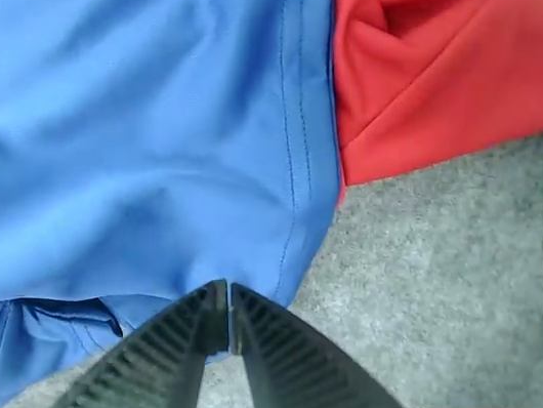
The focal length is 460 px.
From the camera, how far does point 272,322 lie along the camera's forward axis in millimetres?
112

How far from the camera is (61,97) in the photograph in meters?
0.167

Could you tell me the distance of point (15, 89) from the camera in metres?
0.166

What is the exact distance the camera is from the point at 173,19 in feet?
0.548

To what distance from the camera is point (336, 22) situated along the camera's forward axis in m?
0.168

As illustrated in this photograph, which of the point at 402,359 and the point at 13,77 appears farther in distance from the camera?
the point at 402,359

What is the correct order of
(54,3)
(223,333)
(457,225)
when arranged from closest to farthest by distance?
1. (223,333)
2. (54,3)
3. (457,225)

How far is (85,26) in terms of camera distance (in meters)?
0.163

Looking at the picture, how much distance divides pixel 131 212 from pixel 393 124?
10.3 cm

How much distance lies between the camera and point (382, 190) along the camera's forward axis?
0.204m

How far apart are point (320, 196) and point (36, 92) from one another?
11.1 cm

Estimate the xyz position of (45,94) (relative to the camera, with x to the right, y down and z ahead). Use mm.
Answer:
(-82, -40, 167)

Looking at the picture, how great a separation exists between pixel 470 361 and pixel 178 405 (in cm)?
18.0

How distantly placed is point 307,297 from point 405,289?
4.5 centimetres

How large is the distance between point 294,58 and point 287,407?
0.422ft

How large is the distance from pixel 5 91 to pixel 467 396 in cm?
24.2

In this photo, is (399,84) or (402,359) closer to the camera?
(399,84)

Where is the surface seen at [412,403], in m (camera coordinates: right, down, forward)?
(0.069, 0.097, 0.227)

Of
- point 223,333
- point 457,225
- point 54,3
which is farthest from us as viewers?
point 457,225

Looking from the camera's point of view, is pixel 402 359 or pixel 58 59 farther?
pixel 402 359

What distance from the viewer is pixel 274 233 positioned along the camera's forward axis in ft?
0.611

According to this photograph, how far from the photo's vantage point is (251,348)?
0.351 ft

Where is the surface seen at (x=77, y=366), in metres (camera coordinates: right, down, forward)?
(-0.098, 0.082, 0.229)
